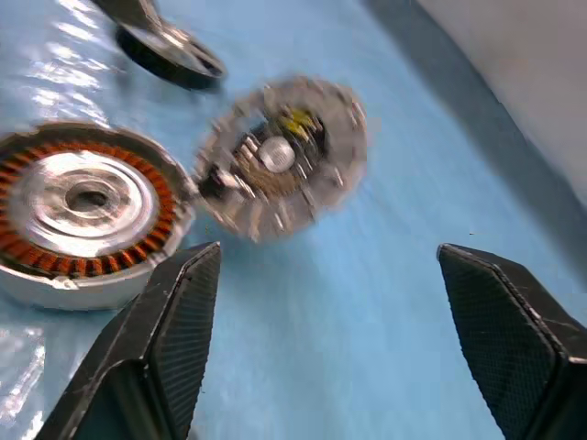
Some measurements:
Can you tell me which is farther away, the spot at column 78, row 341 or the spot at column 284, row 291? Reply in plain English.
Between the spot at column 78, row 341 and the spot at column 284, row 291, the object deeper in the scene is the spot at column 284, row 291.
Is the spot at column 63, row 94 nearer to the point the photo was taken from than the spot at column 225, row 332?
No.
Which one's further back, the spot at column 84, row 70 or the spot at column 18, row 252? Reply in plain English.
Comparing the spot at column 18, row 252 and the spot at column 84, row 70, the more distant object is the spot at column 84, row 70.
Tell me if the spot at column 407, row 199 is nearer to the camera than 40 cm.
Yes.
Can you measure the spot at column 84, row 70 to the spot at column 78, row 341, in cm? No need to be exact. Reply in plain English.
The segment joining the spot at column 84, row 70 and the spot at column 78, row 341 has a length of 19 cm.
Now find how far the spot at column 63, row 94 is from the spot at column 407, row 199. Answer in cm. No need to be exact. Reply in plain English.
Straight-line distance, the spot at column 407, row 199 to the spot at column 63, row 94: 26 cm.
